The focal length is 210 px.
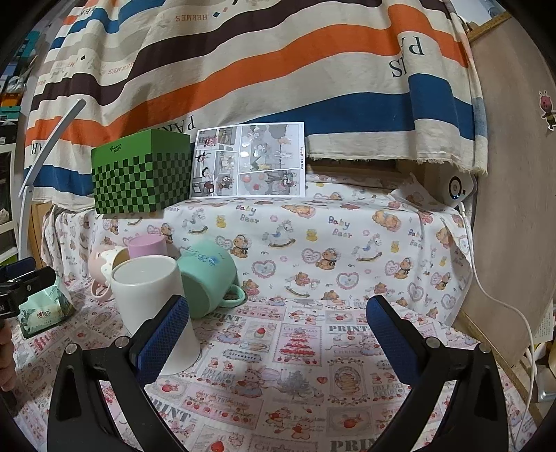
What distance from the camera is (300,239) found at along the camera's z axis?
302 mm

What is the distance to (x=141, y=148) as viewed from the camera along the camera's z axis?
26.5 centimetres

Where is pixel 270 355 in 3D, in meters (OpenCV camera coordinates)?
(-0.008, 0.138, 0.216)

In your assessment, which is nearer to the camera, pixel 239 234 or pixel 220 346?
pixel 220 346

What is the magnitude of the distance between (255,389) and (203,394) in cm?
5.2

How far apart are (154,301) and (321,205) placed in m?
0.255

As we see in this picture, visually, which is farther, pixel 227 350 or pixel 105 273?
pixel 105 273

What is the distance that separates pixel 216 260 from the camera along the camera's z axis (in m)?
0.292

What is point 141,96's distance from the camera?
303 millimetres

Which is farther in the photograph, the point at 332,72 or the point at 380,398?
the point at 332,72

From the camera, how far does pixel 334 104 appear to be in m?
0.302

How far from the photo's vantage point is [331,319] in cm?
27.9

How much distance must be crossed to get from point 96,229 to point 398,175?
0.663 m

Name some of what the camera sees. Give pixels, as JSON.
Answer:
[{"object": "white cable", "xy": [528, 327]}]

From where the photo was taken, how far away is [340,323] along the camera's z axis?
0.885 ft

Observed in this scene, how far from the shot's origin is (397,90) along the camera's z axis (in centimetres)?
24.4

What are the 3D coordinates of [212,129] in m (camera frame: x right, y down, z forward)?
(-0.140, -0.223, 0.402)

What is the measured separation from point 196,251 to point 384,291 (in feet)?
0.990
